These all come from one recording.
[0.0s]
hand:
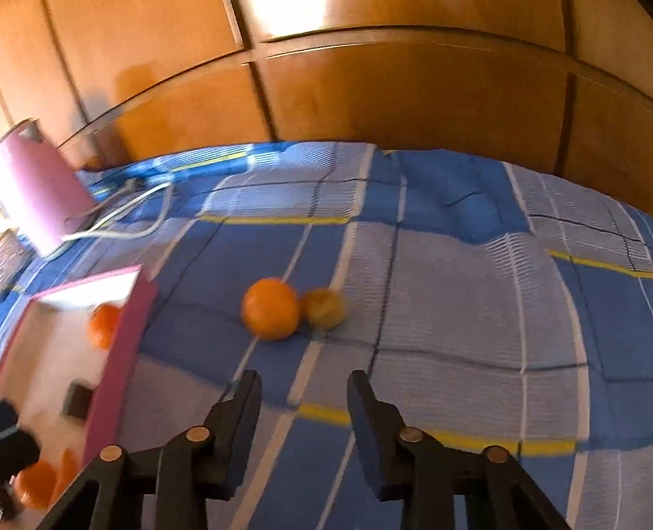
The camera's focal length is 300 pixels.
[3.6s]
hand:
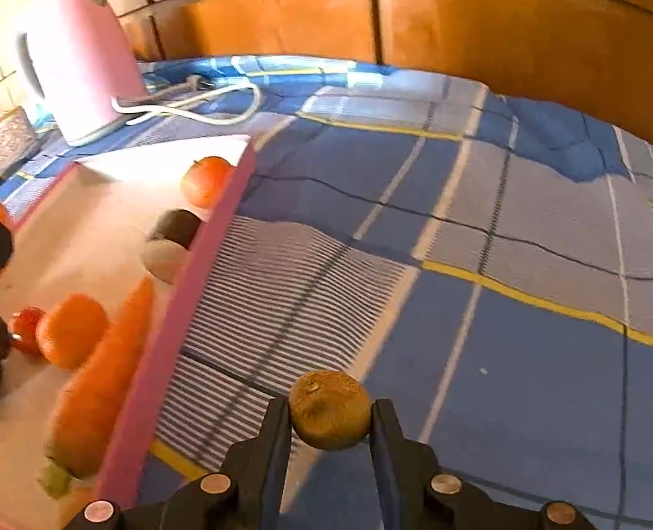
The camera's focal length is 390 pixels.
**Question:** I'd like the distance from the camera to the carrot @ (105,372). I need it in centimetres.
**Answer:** 14.6 centimeters

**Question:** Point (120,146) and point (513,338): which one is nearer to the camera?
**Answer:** point (513,338)

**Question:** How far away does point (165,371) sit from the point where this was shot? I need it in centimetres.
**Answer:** 16.2 centimeters

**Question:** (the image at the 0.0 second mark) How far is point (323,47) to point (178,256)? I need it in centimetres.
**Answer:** 28.6 centimeters

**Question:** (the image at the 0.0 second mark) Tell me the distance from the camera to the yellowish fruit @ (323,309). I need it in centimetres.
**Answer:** 17.1 centimeters

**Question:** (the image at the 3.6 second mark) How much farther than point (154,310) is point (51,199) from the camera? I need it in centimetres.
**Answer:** 9.9 centimeters

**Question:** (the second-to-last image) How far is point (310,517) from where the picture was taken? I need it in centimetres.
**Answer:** 10.0 centimeters

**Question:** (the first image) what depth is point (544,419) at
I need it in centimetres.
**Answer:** 11.4 centimeters

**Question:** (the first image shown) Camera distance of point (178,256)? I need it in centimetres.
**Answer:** 25.9 centimeters

